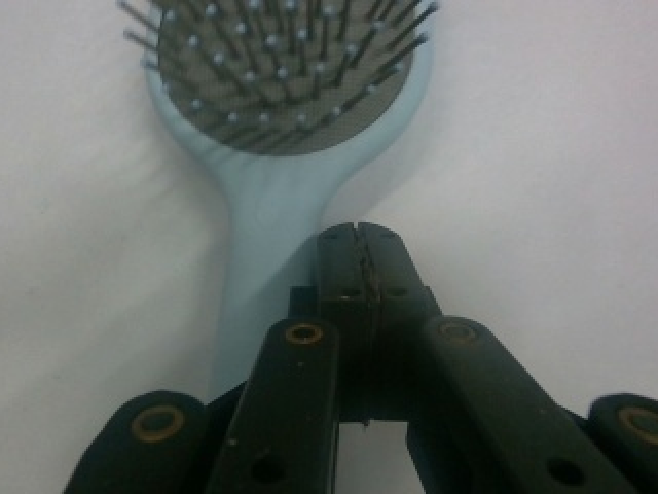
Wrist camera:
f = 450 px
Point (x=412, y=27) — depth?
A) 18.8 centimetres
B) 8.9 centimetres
B
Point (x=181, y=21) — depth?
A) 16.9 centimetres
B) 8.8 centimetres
B
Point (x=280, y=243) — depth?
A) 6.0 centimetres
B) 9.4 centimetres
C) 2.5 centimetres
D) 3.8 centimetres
B
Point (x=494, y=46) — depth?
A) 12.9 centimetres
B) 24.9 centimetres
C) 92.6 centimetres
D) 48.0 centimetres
A
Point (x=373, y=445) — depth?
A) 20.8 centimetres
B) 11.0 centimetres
B
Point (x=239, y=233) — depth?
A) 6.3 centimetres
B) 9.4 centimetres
B
